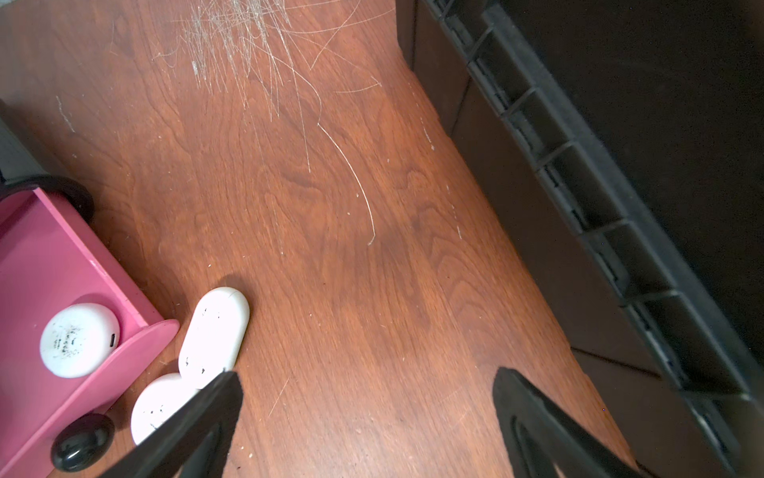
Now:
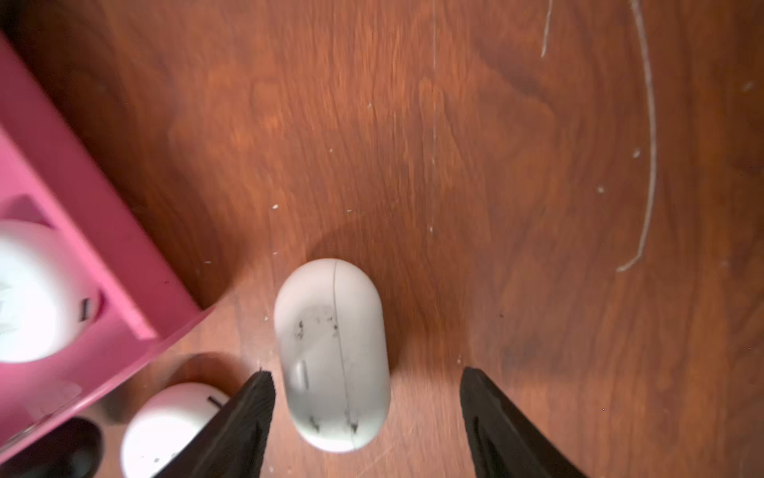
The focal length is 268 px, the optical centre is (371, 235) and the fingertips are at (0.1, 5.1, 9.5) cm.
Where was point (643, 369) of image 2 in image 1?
[398, 288]
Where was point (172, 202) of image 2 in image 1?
[159, 279]
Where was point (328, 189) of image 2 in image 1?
[233, 249]
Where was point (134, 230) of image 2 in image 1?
[140, 292]
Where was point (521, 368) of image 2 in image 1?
[342, 308]
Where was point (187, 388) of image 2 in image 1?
[168, 376]
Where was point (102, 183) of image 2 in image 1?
[127, 274]
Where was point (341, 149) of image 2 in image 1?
[236, 230]
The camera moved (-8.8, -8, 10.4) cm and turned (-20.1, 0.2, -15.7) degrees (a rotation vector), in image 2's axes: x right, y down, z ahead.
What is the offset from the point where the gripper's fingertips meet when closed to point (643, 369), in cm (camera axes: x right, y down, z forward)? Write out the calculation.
Same point in image 1: (398, 288)
Lens distortion: small
Without the rotation = (398, 288) rotated by (20.1, -0.2, 15.7) degrees = (394, 199)
Shift in x = 394 − 643 = -249 px
Pixels from centre = 394 − 371 = 23 px
Depth = (focal length × move right − pixels from centre × move ahead) / shift = (268 × (-8.8) − 23 × 10.4) / (-249) = (-2358.4 − 239.2) / (-249) = -2597.6 / (-249) = 10.4 cm
Right of the camera ≈ 10.6 cm
Down from the camera ≈ 4.8 cm
Offset = (right, down, depth) − fingertips = (10.6, 4.8, 10.4) − (0.1, 5.1, 9.5) = (10.5, -0.3, 0.9) cm
Is that point where the fingertips would close? no
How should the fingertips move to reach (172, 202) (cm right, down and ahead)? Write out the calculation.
Same point in image 1: (159, 279)
Lens distortion: small, but non-square pixels can throw off triangulation
Estimated depth ≈ 11.0 cm
Right of the camera = (x − centre x) × depth / focal length = (172 − 371) × 11.0 / 268 = -8.2 cm
Down from the camera = (y − centre y) × depth / focal length = (202 − 235) × 11.0 / 268 = -1.4 cm
Offset = (right, down, depth) − fingertips = (-8.2, -1.4, 11.0) − (0.1, 5.1, 9.5) = (-8.3, -6.5, 1.5) cm
Is that point where the fingertips would close? no
